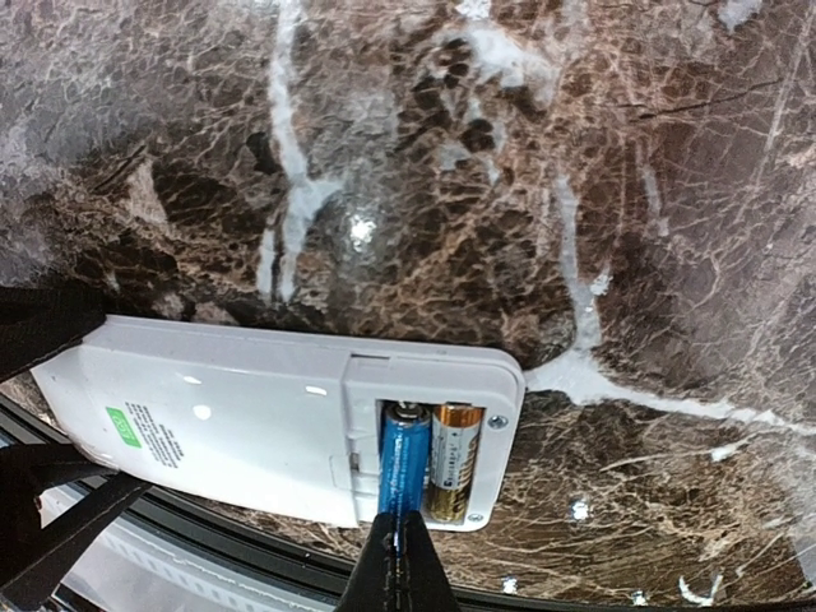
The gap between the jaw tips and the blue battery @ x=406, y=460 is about 2 cm.
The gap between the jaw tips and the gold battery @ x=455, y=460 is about 2 cm.
